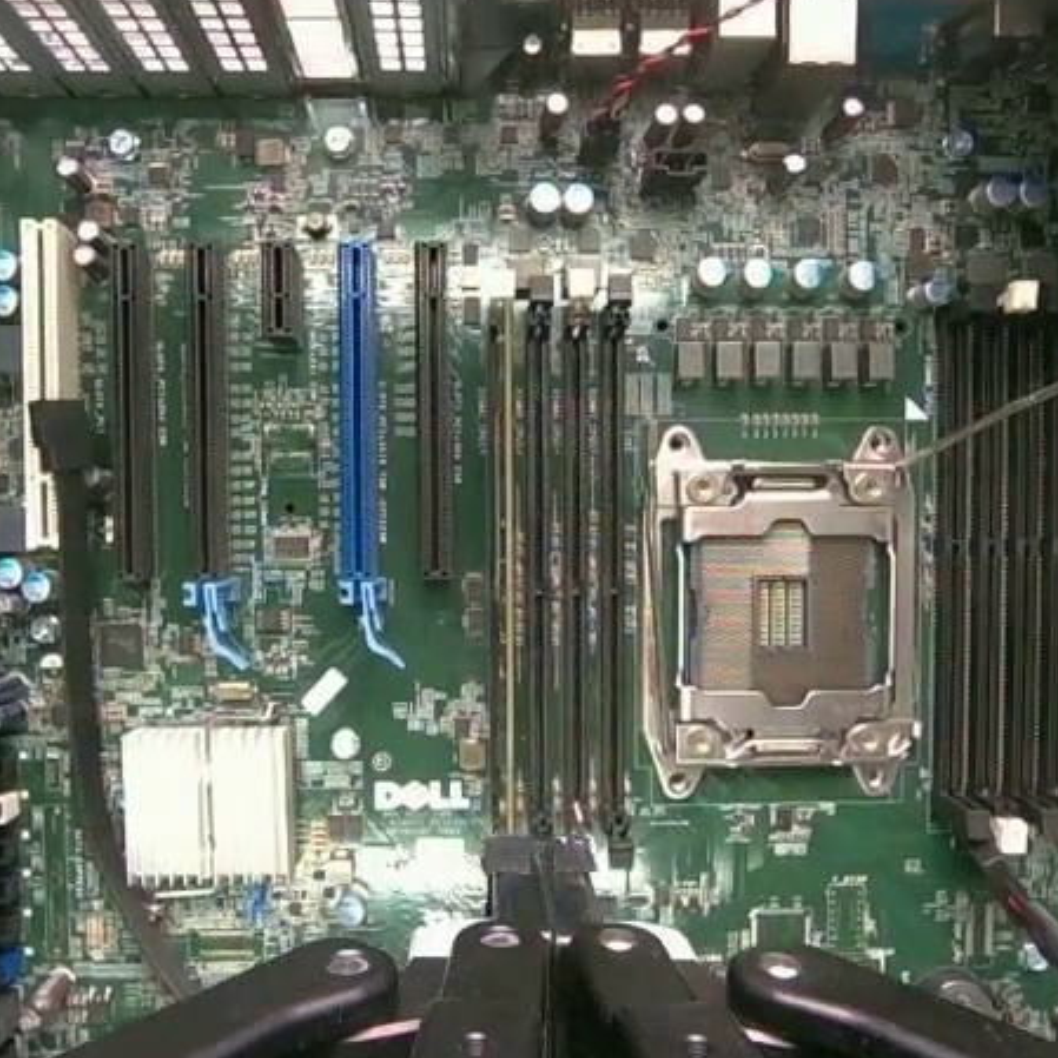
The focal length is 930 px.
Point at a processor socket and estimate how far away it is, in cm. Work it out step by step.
Position in the image: (776, 561)
Endpoints: (778, 463), (778, 766)
Span in the image = 766 - 463 = 303 px
Actual span ~ 8.4 cm
Distance = focal length * actual span / span in the image = 930 * 8.4 / 303 = 25.8 cm
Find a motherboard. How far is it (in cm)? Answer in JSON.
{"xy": [514, 408], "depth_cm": 25.4}
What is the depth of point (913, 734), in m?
0.257
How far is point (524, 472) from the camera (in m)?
0.255
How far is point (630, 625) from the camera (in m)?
0.258
